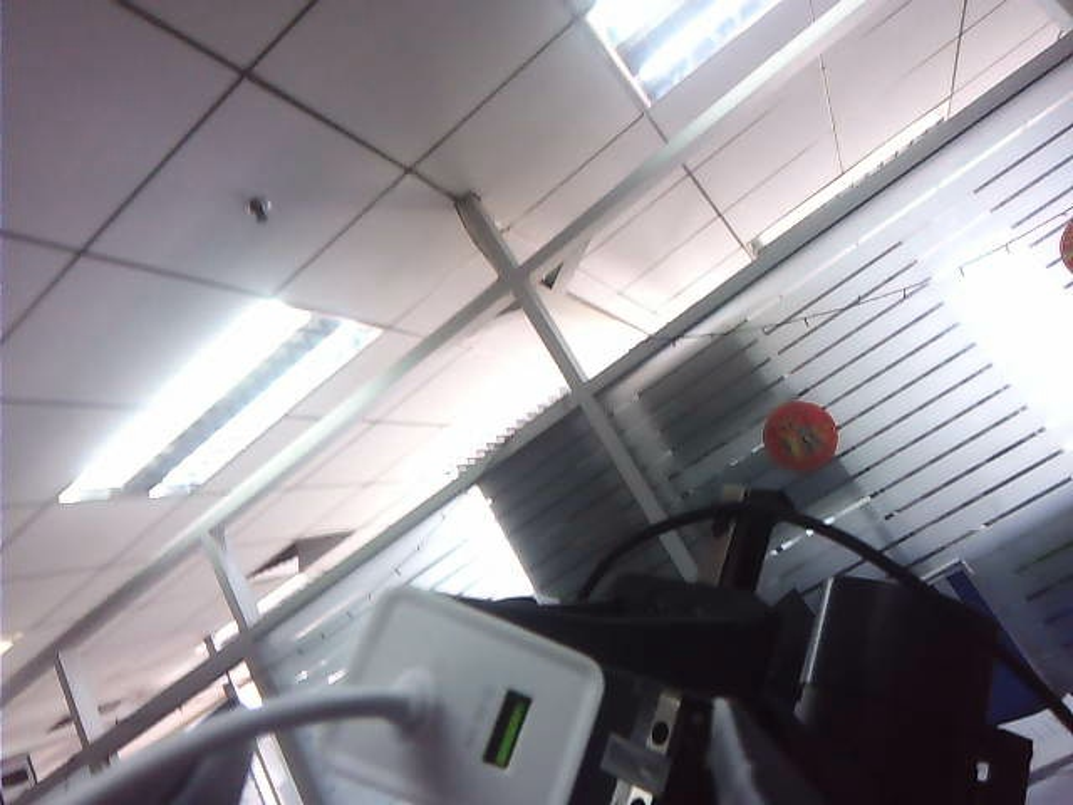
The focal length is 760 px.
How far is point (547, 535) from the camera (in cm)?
204.7
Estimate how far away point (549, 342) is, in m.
2.05
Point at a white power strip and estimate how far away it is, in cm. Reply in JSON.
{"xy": [505, 730], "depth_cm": 12.7}
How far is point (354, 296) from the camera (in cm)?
229.8
